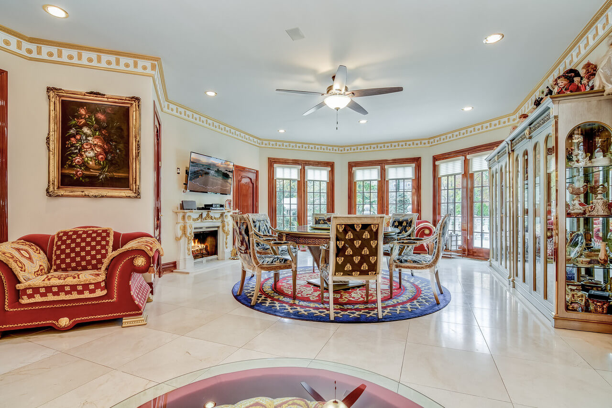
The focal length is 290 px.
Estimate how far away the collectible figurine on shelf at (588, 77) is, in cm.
264.5
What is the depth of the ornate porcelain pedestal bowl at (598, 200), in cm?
248.6
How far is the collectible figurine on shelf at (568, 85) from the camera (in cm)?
278.7
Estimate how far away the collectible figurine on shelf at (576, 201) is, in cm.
256.4
